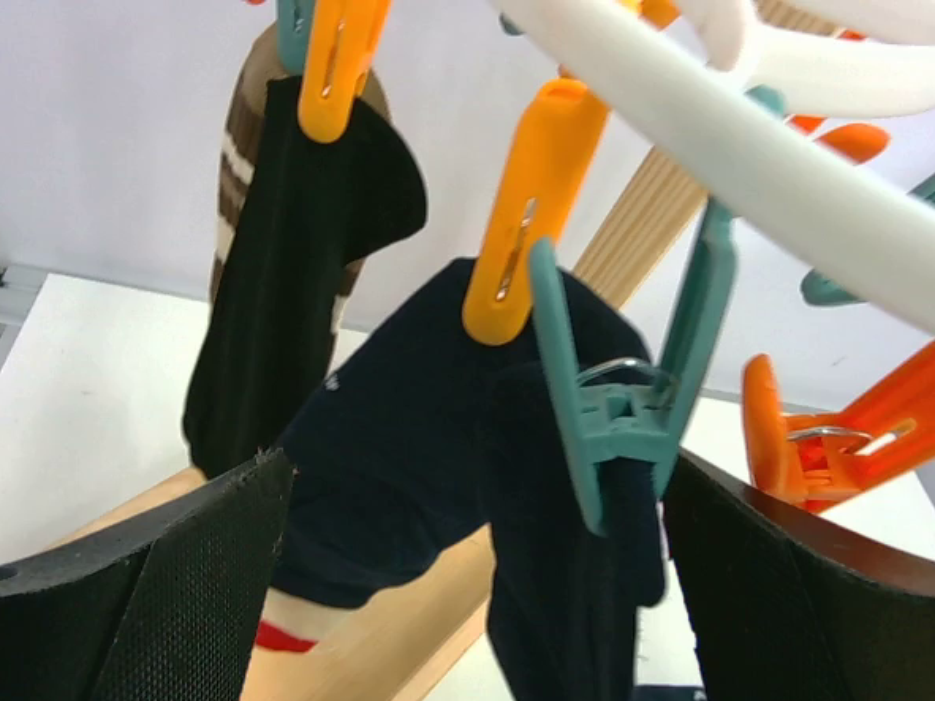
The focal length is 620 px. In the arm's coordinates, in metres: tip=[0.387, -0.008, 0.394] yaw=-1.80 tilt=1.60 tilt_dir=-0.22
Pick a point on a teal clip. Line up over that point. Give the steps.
Teal clip: pixel (288, 35)
Spot straight below the gripper: (468, 459)
Gap right in the picture ≈ -0.070 m
Gap up in the picture ≈ 0.124 m
Picture right, in the arm's axes = (cos(yaw), sin(yaw)) = (cos(-1.80), sin(-1.80)) = (-0.227, -0.974)
Picture up, in the arm's axes = (-sin(yaw), cos(yaw)) = (0.974, -0.227)
Move = gap right * picture right + gap up * picture up = -0.070 * (-0.227, -0.974) + 0.124 * (0.974, -0.227) = (0.137, 0.040) m
Goal = tip + move = (0.387, -0.008) + (0.137, 0.040) = (0.524, 0.032) m
Length of the move = sqrt(0.137^2 + 0.040^2) = 0.143 m
Lined up before moving (within 0.02 m)? 0.143 >= 0.02, so no
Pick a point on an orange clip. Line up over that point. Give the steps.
Orange clip: pixel (345, 35)
Spot straight below the gripper: (468, 459)
Gap right in the picture ≈ -0.052 m
Gap up in the picture ≈ 0.102 m
Picture right, in the arm's axes = (cos(yaw), sin(yaw)) = (cos(-1.80), sin(-1.80)) = (-0.227, -0.974)
Picture up, in the arm's axes = (-sin(yaw), cos(yaw)) = (0.974, -0.227)
Move = gap right * picture right + gap up * picture up = -0.052 * (-0.227, -0.974) + 0.102 * (0.974, -0.227) = (0.111, 0.027) m
Goal = tip + move = (0.387, -0.008) + (0.111, 0.027) = (0.498, 0.019) m
Length of the move = sqrt(0.111^2 + 0.027^2) = 0.114 m
Lined up before moving (within 0.02 m)? 0.114 >= 0.02, so no
